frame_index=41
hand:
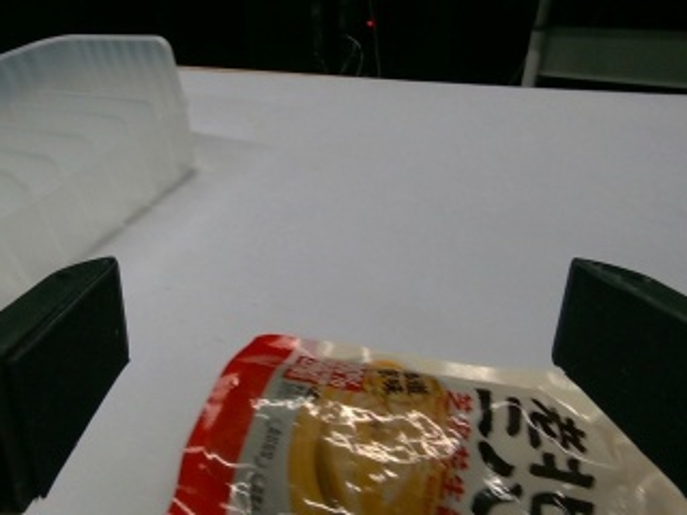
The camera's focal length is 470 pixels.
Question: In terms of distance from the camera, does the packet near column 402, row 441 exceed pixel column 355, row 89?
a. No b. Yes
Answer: a.

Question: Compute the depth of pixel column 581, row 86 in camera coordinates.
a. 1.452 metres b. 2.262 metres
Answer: a.

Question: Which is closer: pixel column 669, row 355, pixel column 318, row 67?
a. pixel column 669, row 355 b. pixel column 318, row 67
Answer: a.

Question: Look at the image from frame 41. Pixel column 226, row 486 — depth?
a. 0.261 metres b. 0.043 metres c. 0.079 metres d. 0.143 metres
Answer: d.

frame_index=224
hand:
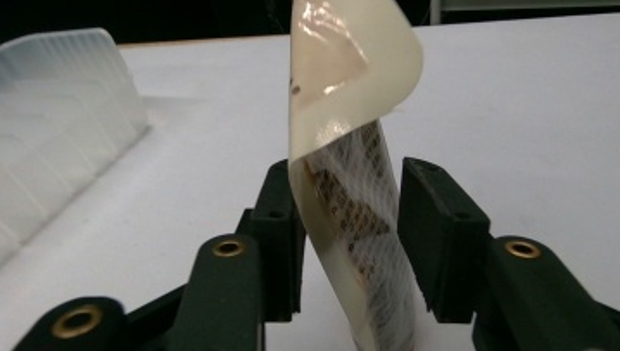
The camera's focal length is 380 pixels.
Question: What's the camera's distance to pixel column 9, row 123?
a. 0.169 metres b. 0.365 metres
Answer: b.

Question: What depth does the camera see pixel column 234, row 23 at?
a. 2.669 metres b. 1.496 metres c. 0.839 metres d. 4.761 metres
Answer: b.

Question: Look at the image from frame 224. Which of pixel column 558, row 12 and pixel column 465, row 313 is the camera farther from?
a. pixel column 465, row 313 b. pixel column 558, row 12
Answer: b.

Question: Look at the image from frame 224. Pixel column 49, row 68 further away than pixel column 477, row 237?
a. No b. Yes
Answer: b.

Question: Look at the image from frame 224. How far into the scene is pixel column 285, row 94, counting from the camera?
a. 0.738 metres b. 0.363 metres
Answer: b.

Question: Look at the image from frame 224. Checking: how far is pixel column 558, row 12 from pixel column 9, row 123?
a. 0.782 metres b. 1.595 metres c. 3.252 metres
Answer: b.

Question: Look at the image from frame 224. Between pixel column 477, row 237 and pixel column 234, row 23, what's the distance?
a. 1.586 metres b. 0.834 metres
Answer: a.

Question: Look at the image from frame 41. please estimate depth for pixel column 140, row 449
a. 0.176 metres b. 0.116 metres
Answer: a.

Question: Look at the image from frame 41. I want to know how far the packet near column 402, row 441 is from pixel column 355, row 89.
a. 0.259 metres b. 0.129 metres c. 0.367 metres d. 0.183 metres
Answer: c.

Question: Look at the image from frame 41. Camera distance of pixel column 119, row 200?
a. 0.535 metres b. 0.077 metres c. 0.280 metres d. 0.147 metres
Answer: c.

